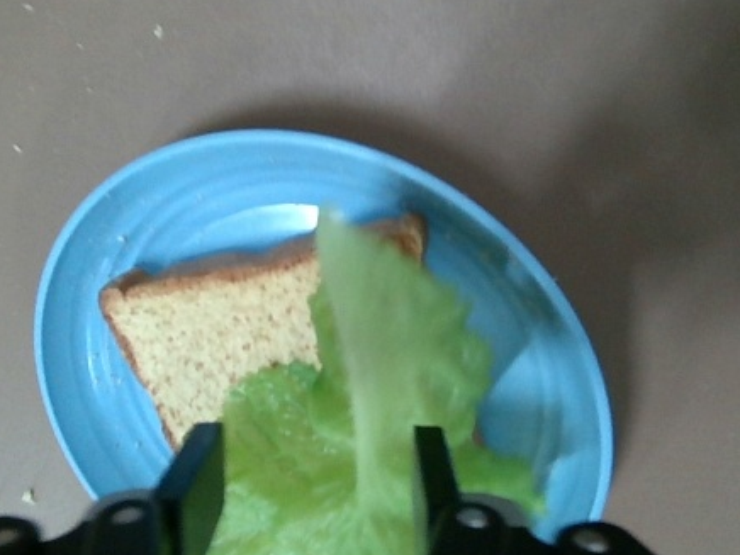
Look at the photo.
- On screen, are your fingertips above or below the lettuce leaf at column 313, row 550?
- Above.
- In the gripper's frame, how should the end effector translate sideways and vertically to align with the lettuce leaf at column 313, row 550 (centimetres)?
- Left 0.3 cm; down 3.0 cm.
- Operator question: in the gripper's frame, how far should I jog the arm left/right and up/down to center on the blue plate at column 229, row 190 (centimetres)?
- Left 3.1 cm; up 6.4 cm.
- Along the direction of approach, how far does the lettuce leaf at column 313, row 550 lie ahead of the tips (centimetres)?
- About 0.9 cm.
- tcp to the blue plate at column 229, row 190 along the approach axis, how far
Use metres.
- About 0.052 m.
